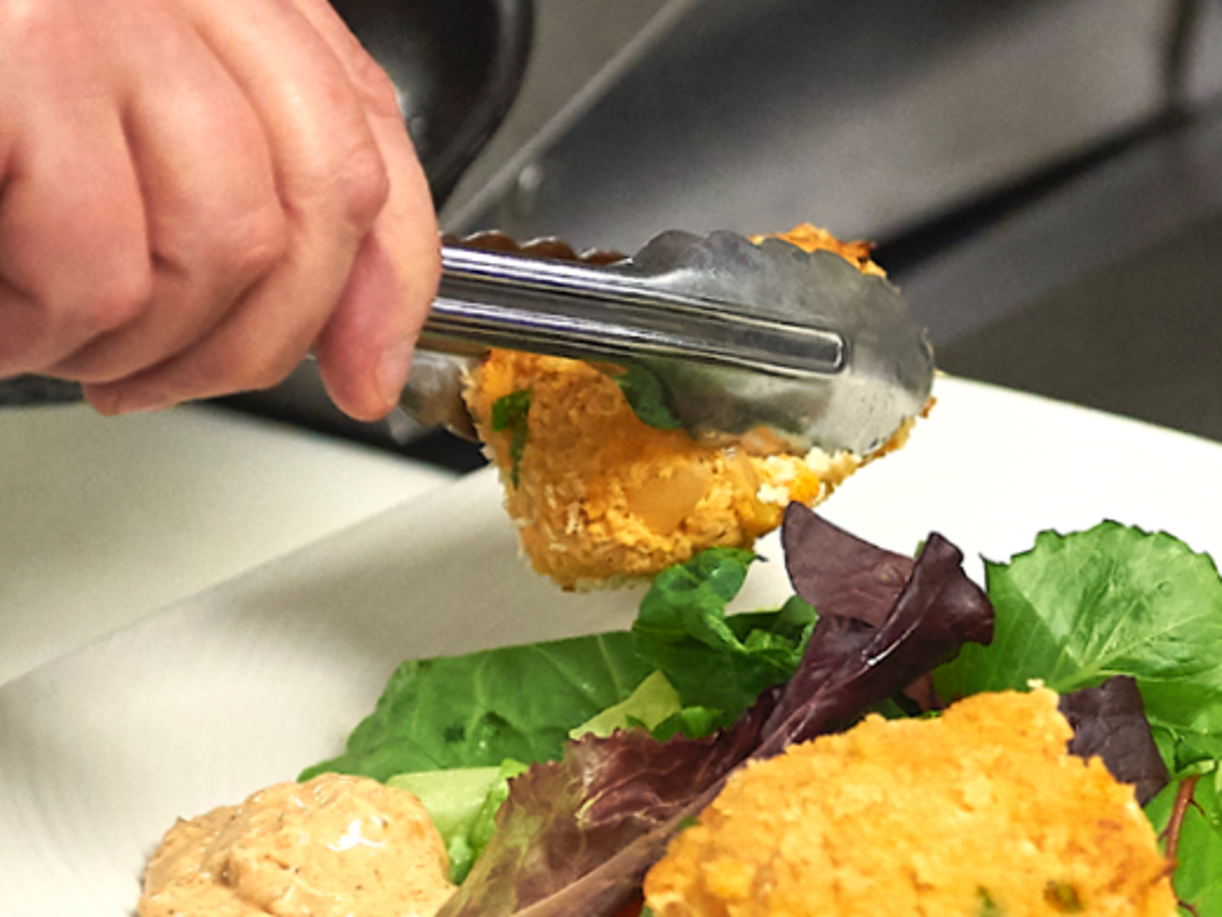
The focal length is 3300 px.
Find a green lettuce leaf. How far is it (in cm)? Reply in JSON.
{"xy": [489, 706], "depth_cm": 65.1}
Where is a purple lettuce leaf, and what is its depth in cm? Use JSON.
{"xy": [673, 781], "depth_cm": 59.2}
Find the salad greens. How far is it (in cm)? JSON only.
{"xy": [818, 666], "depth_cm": 58.6}
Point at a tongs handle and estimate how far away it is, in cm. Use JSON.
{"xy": [466, 309], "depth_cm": 56.0}
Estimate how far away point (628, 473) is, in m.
0.631
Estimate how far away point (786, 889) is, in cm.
50.4
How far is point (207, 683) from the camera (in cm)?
65.9
